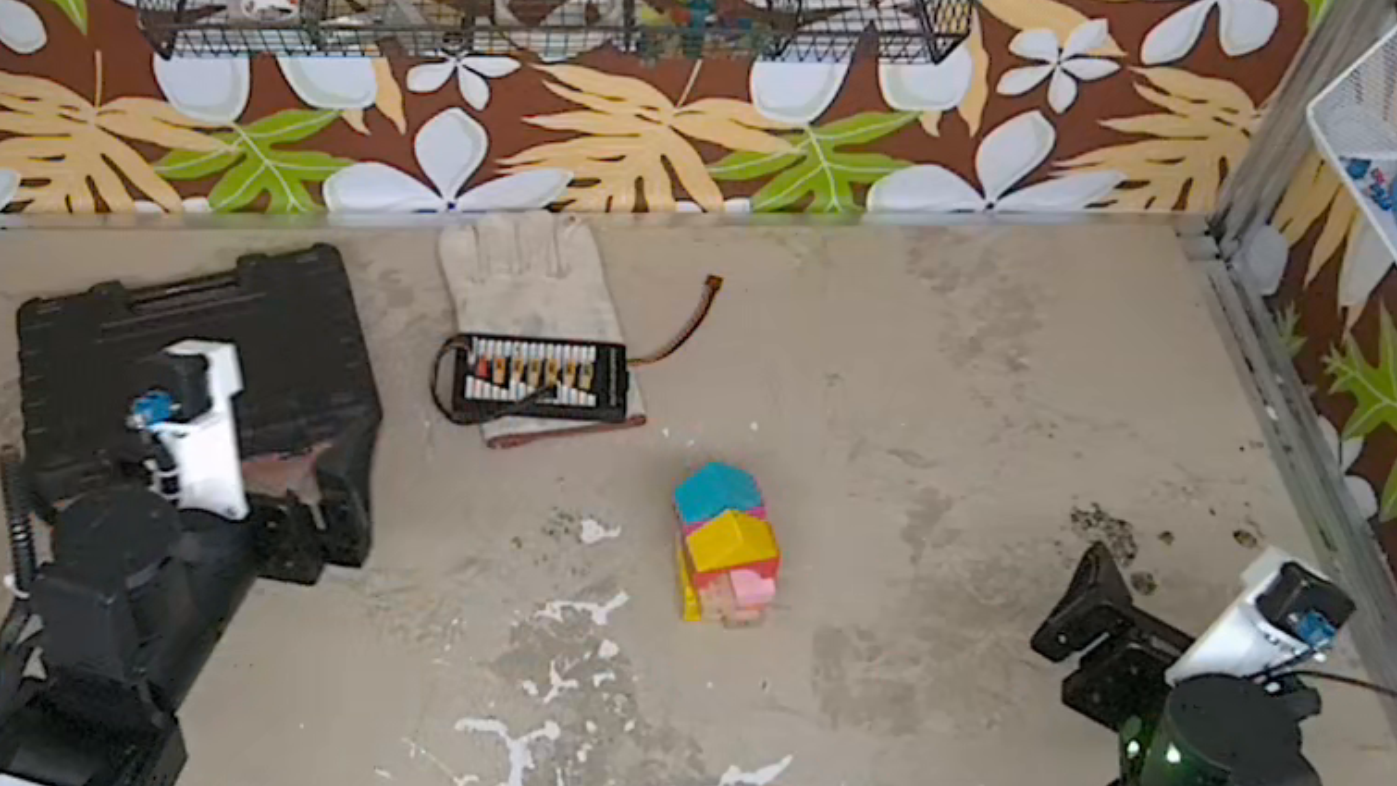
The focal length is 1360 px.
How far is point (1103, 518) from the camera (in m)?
1.03
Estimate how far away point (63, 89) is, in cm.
114.8
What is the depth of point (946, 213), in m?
1.27
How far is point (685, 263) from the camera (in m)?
1.20
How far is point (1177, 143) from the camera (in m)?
1.20
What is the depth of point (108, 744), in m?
0.61
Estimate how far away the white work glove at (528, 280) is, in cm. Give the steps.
Edge pixels: (450, 280), (605, 280)
Actual size ≈ 13.4 cm
Apparent size = 605 − 450 = 155 px
Distance = focal length × actual size / apparent size = 1360 × 13.4 / 155 = 117.6 cm
